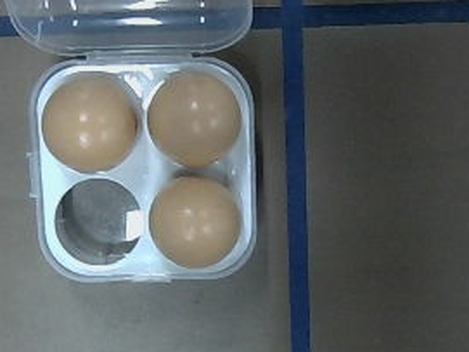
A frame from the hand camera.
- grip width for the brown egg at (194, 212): 4.0cm
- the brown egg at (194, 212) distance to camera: 35.2cm
